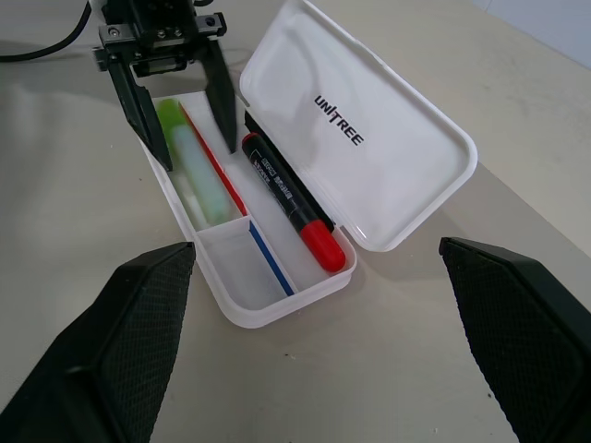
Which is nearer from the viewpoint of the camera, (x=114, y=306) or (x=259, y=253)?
(x=114, y=306)

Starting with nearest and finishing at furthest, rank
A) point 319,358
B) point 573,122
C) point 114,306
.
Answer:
point 114,306
point 319,358
point 573,122

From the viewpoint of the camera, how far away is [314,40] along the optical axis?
26.3 cm

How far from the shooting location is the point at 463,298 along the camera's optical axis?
0.090 m

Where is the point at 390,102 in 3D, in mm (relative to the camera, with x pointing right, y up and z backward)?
(62, 74, -226)

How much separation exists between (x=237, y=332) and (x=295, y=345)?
3.4cm

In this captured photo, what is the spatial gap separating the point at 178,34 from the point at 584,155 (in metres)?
0.435

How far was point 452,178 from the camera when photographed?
199 millimetres

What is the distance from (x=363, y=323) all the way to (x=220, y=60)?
0.648 ft

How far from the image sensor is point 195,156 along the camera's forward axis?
0.265m

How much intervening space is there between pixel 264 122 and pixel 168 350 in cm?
23.4

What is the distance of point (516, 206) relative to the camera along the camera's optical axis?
33.0cm

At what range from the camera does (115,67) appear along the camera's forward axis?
0.724 ft

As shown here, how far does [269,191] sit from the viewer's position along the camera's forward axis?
0.273 metres

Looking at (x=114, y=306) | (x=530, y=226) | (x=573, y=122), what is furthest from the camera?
(x=573, y=122)

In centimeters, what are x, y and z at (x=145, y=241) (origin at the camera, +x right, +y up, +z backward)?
(-9.5, -1.3, -23.9)

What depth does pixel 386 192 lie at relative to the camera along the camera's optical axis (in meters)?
0.228

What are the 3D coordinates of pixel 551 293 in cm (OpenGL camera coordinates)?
(4.7, -1.3, -6.5)

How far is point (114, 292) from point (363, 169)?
19.4cm

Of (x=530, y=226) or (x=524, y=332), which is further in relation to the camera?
(x=530, y=226)

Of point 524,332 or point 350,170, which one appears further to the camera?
point 350,170

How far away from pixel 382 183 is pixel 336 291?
0.250ft

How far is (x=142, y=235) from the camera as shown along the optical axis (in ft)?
0.791
